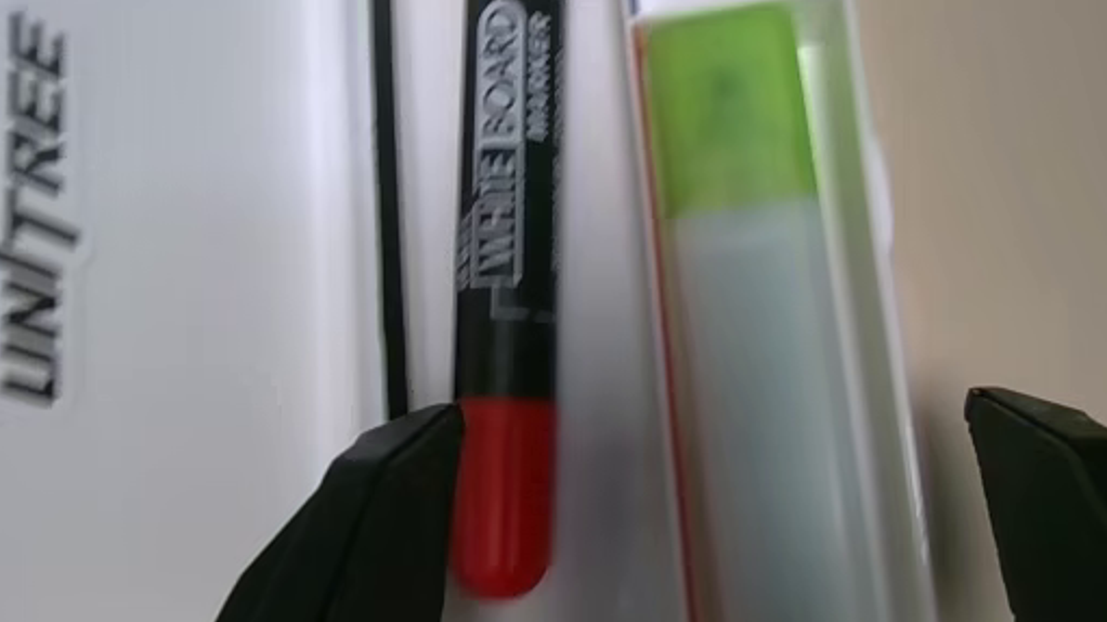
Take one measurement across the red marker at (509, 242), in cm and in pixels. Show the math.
True size ≈ 1.7 cm
Edges: (455, 241), (555, 243)
Apparent size = √((555 − 455)² + (243 − 241)²) = 100 px
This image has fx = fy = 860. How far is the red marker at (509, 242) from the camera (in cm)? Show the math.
Depth = focal length × true size / apparent size = 860 × 1.7 / 100 = 14.6 cm
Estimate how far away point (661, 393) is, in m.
0.144
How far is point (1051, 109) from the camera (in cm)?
14.5
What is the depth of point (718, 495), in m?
0.140
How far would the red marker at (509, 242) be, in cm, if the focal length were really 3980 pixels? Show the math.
Depth = focal length × true size / apparent size = 3980 × 1.7 / 100 = 67.7 cm
